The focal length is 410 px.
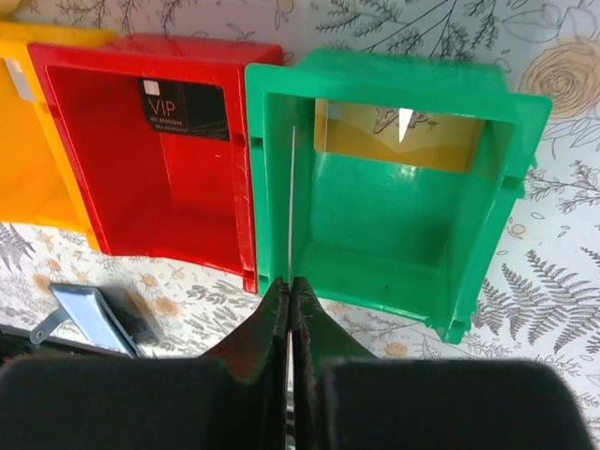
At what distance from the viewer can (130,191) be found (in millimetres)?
288

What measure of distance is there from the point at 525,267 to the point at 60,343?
0.639 meters

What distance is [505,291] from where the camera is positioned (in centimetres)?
29.4

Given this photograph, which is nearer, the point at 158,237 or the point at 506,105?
the point at 506,105

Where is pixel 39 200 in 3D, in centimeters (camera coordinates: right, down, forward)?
(-22.9, -2.2, 35.1)

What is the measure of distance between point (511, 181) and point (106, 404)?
0.565 feet

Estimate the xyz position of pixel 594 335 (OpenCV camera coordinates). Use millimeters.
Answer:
(212, 79, 291)

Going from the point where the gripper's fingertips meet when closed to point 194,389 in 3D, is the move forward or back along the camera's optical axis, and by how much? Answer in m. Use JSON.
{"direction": "back", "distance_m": 0.117}

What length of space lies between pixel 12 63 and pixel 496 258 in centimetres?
37.6

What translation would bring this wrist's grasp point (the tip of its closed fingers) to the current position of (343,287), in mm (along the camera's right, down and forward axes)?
(34, 24, 137)

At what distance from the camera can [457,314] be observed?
216 mm

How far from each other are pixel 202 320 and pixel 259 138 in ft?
0.985

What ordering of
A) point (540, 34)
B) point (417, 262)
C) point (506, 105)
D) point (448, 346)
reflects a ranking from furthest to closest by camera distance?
point (448, 346)
point (417, 262)
point (540, 34)
point (506, 105)

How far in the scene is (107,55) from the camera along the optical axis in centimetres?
19.2

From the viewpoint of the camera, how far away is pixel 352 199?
0.286 m

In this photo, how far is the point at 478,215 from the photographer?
193mm

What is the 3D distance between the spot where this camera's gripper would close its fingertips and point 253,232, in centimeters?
8.3

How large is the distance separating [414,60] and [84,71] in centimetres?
18.2

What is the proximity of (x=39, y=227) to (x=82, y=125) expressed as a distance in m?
0.264

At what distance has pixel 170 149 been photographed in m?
0.310

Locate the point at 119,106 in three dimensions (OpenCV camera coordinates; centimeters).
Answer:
(-11.5, -7.6, 25.6)

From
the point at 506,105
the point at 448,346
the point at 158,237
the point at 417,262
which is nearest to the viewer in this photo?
the point at 506,105

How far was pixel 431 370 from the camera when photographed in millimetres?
33

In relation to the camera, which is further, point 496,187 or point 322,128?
point 322,128

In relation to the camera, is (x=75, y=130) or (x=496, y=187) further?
(x=75, y=130)

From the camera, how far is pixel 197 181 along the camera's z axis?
1.053 ft

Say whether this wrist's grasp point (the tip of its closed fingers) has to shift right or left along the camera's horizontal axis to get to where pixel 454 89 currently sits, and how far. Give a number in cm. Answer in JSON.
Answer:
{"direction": "right", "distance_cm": 6.3}
